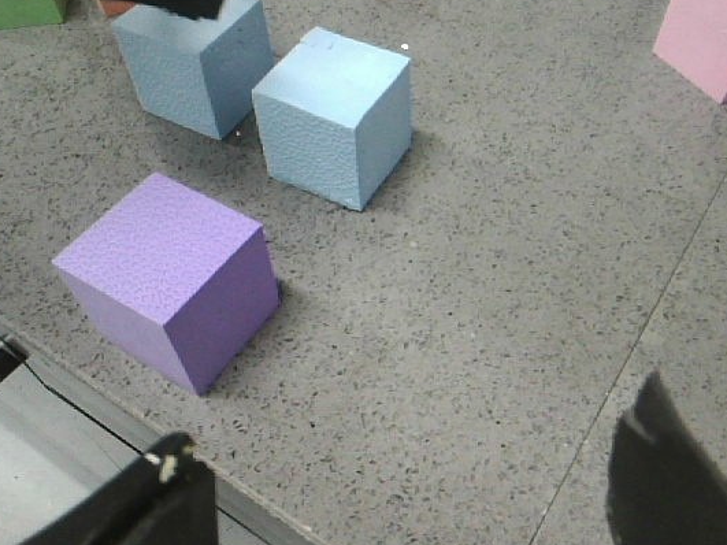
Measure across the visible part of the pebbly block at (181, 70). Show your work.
Actual size ≈ 8.2 cm
Opposite edges: (131, 78), (272, 57)
Apparent size = √((272 - 131)² + (78 - 57)²) = 143 px
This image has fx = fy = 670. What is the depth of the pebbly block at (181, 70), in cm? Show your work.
Distance = focal length × actual size / apparent size = 670 × 8.2 / 143 = 38.4 cm
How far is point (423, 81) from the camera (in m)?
0.43
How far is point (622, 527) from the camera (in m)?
0.11
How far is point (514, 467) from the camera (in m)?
0.28
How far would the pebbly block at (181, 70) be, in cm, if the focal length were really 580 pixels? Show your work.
Distance = focal length × actual size / apparent size = 580 × 8.2 / 143 = 33.3 cm
